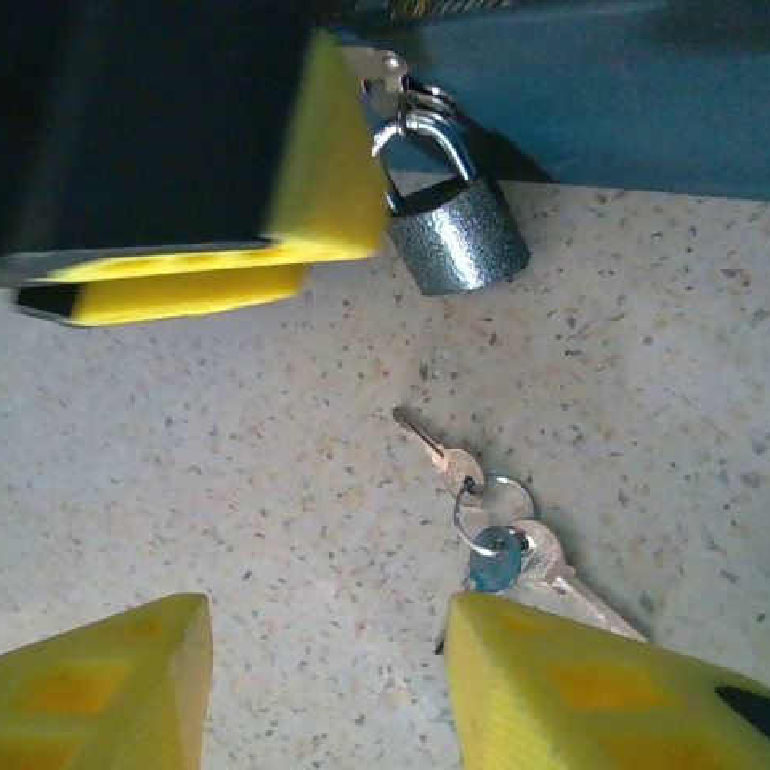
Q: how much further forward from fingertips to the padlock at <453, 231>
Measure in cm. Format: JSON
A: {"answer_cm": 9.6}
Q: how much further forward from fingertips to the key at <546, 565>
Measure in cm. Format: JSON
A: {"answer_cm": 5.2}
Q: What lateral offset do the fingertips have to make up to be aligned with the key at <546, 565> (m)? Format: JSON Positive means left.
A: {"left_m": -0.055}
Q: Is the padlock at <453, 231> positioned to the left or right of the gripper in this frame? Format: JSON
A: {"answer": "right"}
